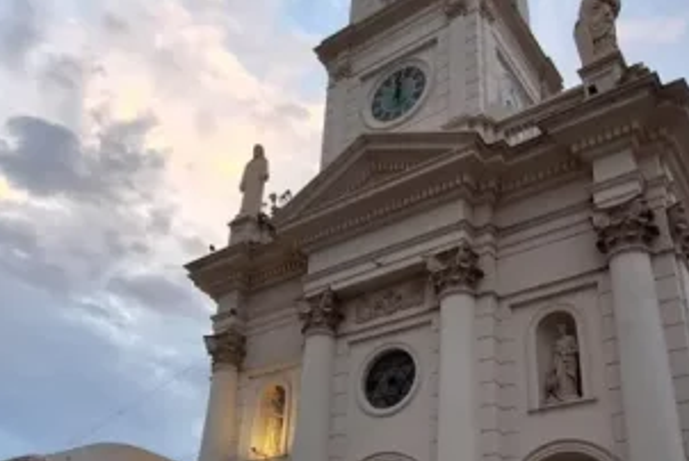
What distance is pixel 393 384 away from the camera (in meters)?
18.2

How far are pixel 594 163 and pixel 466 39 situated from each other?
734cm

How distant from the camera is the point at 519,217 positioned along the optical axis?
17.8m

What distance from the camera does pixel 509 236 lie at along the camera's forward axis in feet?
58.2

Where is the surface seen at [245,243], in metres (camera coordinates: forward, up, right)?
(22.79, -0.34, -2.86)

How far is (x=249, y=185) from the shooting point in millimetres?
24707

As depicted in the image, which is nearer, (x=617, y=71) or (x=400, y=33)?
(x=617, y=71)

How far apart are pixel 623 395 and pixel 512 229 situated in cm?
475

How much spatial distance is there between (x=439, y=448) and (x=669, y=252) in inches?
233

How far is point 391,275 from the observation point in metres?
18.9

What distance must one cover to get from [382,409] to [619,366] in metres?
5.52

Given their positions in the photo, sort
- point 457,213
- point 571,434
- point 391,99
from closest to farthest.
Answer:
1. point 571,434
2. point 457,213
3. point 391,99

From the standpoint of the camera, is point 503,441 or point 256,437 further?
point 256,437

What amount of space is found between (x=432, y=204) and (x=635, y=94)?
17.0 ft

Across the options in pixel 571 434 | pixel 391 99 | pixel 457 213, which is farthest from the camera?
pixel 391 99

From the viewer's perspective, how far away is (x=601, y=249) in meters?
15.7

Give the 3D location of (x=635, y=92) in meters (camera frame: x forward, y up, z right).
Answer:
(15.75, 2.80, 5.88)

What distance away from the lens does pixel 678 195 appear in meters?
16.8

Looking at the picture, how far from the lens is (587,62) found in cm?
1776

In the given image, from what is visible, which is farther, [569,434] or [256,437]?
[256,437]

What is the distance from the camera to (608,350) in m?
15.3

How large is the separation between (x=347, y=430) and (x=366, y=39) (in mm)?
13061

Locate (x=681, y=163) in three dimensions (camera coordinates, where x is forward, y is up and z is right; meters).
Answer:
(16.85, 1.46, 7.25)
